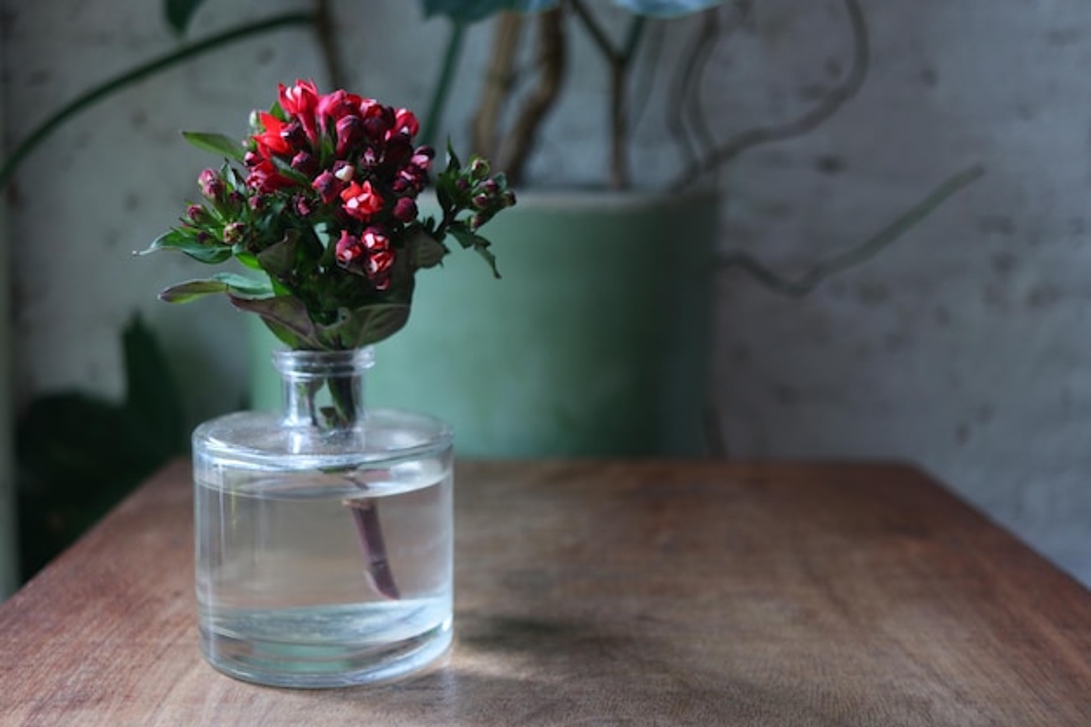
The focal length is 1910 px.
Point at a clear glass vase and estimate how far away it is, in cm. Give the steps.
Location: (323, 534)
Edges: (323, 684), (326, 353)
Apparent size = sqrt((326 - 323)^2 + (684 - 353)^2) = 331 px
True size: about 12.2 cm
Depth = focal length * true size / apparent size = 1910 * 12.2 / 331 = 70.4 cm
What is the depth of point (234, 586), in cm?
70.5
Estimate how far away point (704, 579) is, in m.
0.840
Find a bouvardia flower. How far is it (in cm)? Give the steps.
Location: (330, 217)
Edges: (145, 251), (508, 189)
Apparent size = sqrt((508 - 145)^2 + (251 - 189)^2) = 368 px
True size: about 12.9 cm
Depth = focal length * true size / apparent size = 1910 * 12.9 / 368 = 67.0 cm
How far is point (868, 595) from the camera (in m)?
0.820
